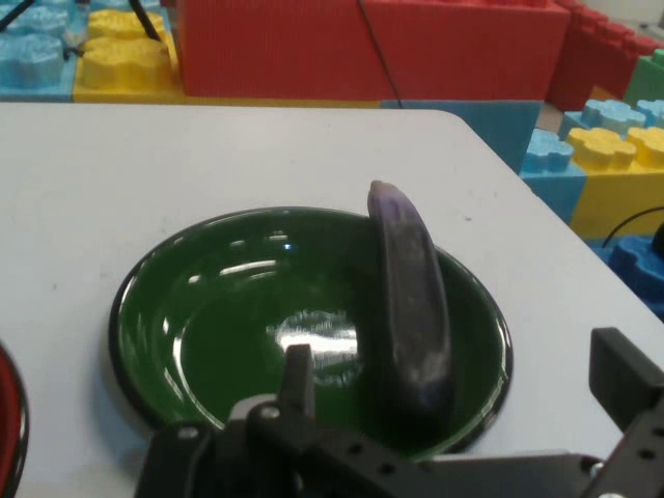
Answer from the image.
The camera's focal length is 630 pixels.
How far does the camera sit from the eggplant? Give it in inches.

13.9 in

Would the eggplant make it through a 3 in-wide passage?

yes

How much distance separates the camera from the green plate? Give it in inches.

14.8 in

